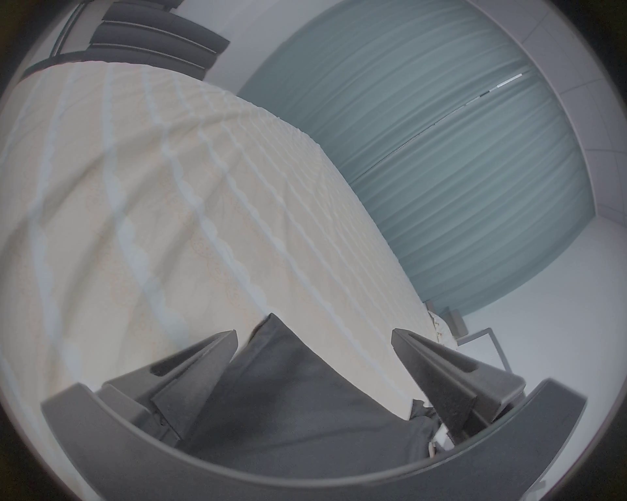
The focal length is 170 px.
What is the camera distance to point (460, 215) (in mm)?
1068

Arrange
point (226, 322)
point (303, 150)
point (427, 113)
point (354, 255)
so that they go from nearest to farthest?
point (226, 322) → point (354, 255) → point (303, 150) → point (427, 113)

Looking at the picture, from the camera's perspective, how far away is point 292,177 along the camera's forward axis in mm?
377

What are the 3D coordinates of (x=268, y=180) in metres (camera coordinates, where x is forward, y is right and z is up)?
(0.289, -0.081, 0.126)

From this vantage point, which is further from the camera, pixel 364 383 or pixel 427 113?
pixel 427 113

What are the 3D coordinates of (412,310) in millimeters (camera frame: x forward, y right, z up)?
(689, 459, -282)

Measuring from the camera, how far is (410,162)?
1.10 meters

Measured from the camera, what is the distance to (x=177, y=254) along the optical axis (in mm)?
117

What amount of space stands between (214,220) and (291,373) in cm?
17.0

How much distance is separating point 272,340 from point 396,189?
1.39 metres

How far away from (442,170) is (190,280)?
5.082 feet

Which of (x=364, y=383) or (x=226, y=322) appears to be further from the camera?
(x=364, y=383)

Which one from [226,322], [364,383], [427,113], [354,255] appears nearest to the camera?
[226,322]

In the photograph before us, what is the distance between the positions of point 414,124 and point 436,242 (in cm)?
95.7

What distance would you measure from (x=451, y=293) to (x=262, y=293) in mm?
1809

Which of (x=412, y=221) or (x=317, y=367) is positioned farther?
(x=412, y=221)

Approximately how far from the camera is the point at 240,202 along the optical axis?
20.8cm

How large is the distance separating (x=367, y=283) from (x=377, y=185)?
111.1cm

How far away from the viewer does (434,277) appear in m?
1.31

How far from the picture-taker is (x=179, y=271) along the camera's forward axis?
113 mm

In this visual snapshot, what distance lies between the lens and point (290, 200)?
313mm

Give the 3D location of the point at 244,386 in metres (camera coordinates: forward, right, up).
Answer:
(0.100, -0.052, -0.103)

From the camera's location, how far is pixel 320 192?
1.562 ft
